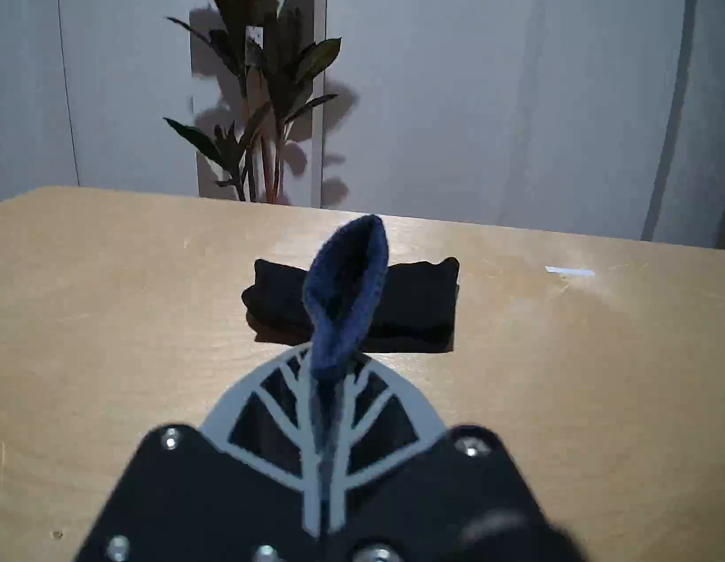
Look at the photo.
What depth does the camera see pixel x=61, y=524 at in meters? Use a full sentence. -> The depth of pixel x=61, y=524 is 0.15 m.
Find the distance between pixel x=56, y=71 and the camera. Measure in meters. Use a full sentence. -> From where the picture was taken, pixel x=56, y=71 is about 1.70 m away.
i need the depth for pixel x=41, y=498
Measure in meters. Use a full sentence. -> Pixel x=41, y=498 appears at a camera distance of 0.16 m.
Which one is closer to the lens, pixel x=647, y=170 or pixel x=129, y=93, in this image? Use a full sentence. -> Of pixel x=647, y=170 and pixel x=129, y=93, nearest the camera position is pixel x=647, y=170.
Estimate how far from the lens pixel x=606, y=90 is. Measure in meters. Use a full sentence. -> The distance from the camera to pixel x=606, y=90 is 1.41 m.
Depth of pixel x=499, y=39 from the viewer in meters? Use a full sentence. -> The distance between the lens and pixel x=499, y=39 is 1.53 m.
